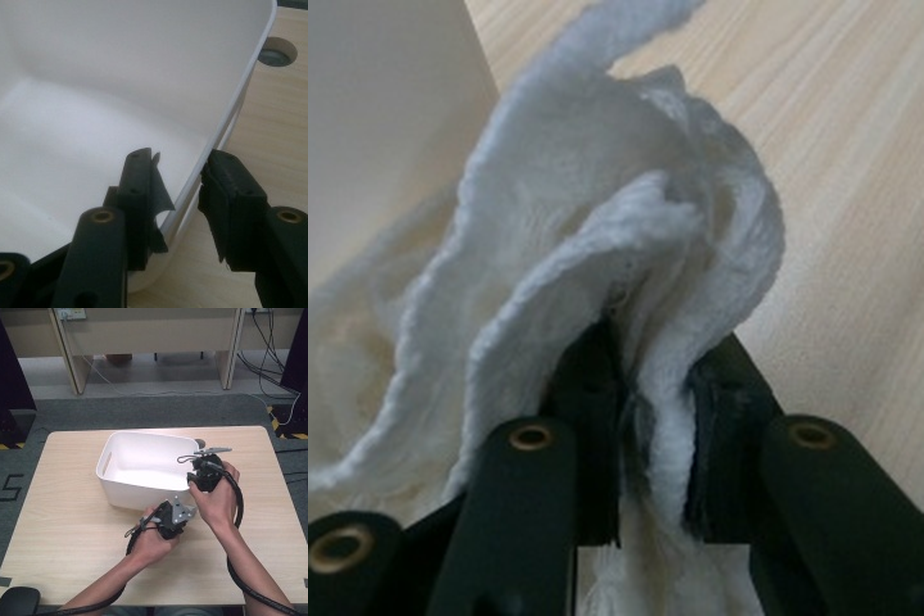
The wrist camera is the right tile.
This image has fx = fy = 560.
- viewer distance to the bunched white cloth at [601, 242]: 8cm
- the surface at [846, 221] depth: 17cm
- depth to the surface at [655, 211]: 8cm
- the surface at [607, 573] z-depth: 9cm
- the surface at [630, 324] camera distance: 9cm
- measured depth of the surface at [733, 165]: 8cm
